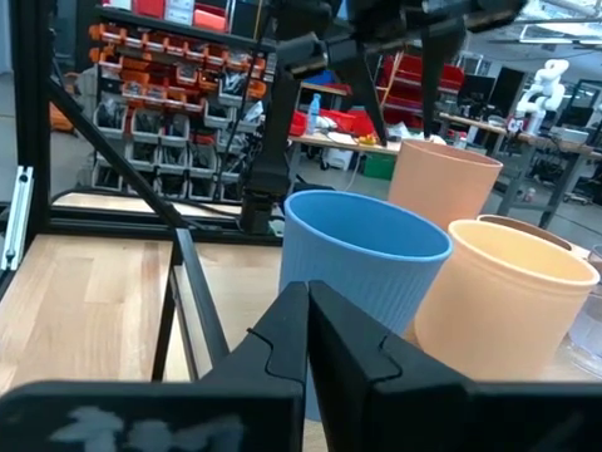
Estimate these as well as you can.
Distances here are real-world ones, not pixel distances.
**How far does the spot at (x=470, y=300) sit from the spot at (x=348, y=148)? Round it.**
Roughly 232 centimetres.

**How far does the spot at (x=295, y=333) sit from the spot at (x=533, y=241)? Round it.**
Roughly 27 centimetres.

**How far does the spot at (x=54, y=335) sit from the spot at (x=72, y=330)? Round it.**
Roughly 2 centimetres.

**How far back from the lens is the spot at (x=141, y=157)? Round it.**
Roughly 219 centimetres.

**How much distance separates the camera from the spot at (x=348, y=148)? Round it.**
Roughly 251 centimetres.

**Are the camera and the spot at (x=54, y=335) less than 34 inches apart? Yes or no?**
Yes.

